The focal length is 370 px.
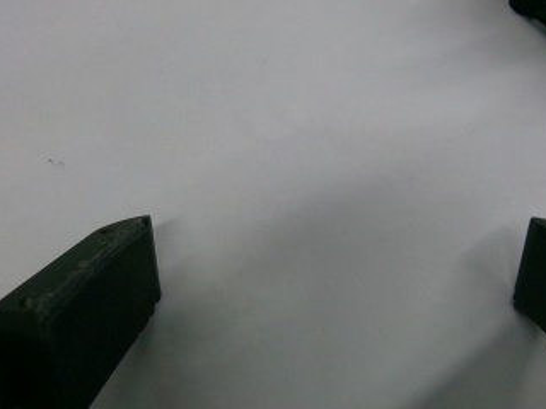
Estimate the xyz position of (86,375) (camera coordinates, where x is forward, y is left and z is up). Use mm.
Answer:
(65, 31, -29)

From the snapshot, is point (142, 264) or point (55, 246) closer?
point (142, 264)

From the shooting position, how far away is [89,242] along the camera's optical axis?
7.7 centimetres

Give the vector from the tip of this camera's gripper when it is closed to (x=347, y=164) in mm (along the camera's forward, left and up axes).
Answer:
(6, -5, 21)

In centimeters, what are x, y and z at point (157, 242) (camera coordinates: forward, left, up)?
(11.3, 3.4, -1.1)

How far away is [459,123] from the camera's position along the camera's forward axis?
0.121m

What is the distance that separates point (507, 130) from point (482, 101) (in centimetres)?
1.4

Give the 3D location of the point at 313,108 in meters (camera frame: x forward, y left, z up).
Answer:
(0.130, -0.014, 0.034)

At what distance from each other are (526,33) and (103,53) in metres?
0.166

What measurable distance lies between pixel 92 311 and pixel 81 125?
3.57 inches

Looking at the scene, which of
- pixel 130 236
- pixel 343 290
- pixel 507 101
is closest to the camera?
pixel 130 236

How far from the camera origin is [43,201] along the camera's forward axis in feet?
0.406

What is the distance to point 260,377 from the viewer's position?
9.5cm

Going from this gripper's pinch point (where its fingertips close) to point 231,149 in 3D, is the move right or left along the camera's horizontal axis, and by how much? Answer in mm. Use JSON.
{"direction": "left", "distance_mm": 33}

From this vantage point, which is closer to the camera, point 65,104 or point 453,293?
point 453,293

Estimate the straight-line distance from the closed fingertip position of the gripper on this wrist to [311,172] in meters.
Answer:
0.020

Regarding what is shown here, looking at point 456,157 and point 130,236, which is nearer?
point 130,236

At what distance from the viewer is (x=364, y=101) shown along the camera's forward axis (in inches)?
5.07

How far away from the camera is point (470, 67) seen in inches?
5.16

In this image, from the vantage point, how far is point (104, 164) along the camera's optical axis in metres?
0.128

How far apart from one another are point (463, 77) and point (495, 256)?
2.68 inches

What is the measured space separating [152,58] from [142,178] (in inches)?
2.12

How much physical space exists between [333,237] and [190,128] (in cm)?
6.3

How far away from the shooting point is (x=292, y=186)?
4.61 inches

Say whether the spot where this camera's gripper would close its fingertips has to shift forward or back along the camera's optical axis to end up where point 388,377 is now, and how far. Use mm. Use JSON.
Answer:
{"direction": "back", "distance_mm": 21}

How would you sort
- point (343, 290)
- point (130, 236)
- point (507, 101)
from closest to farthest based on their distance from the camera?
point (130, 236) → point (343, 290) → point (507, 101)

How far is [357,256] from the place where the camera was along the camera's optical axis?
0.345 ft
